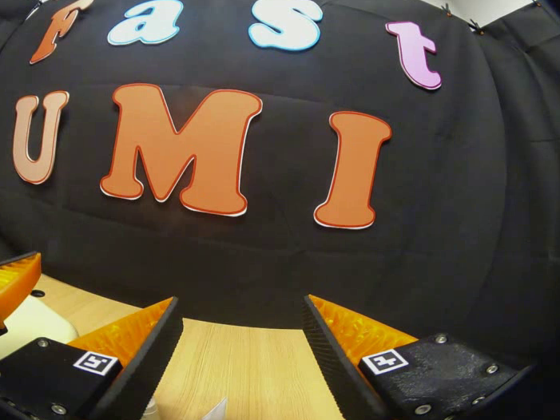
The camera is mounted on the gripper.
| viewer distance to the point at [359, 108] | 55 centimetres |
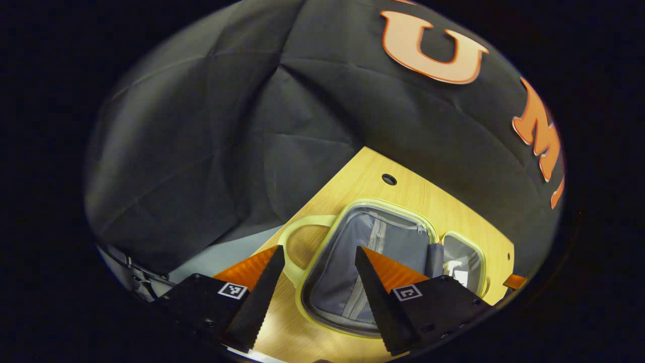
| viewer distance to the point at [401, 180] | 57 centimetres |
